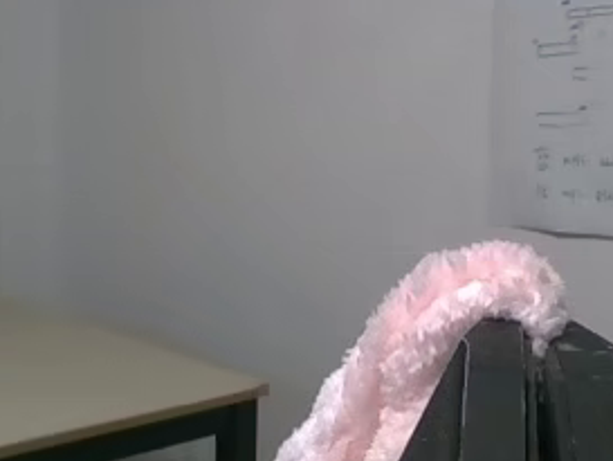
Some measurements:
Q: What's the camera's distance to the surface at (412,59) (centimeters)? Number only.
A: 161.0
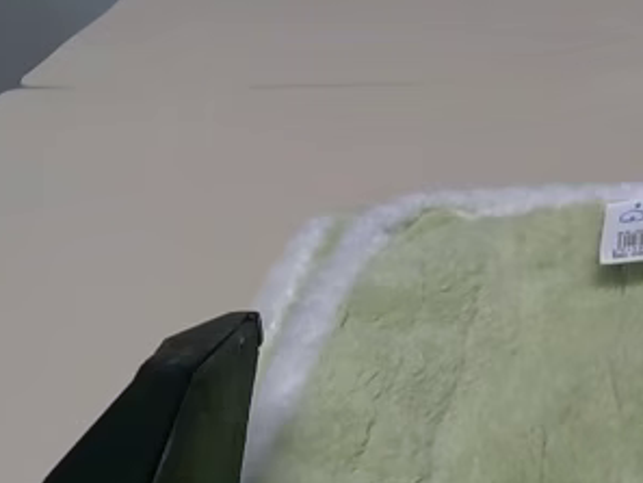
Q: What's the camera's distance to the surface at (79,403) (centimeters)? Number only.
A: 23.3
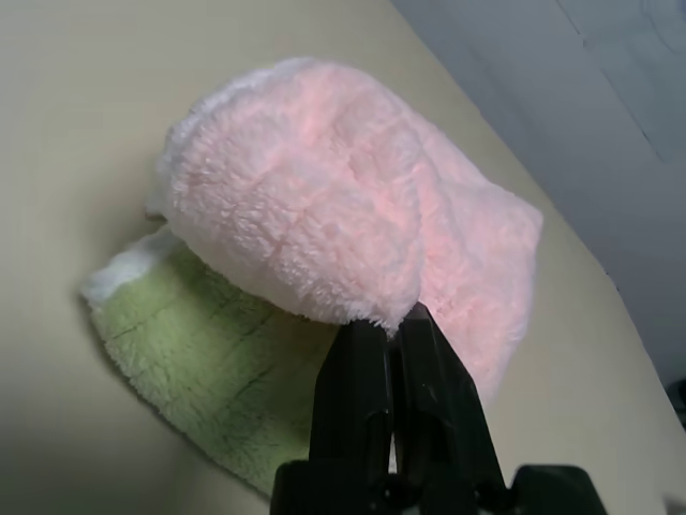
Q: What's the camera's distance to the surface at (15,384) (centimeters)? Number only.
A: 12.1
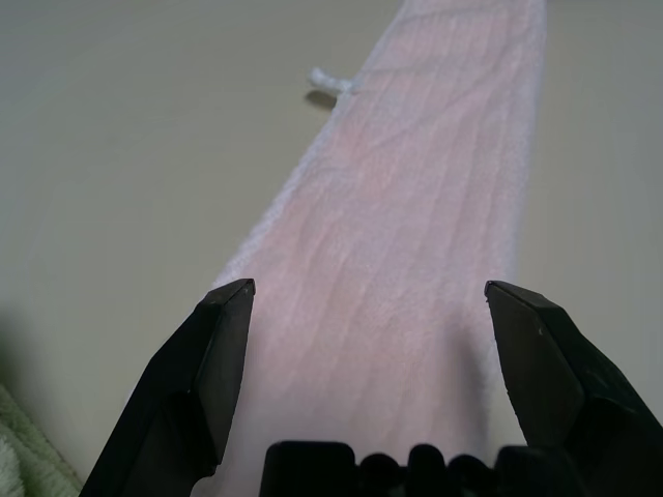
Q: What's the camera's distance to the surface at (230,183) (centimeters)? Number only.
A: 24.1
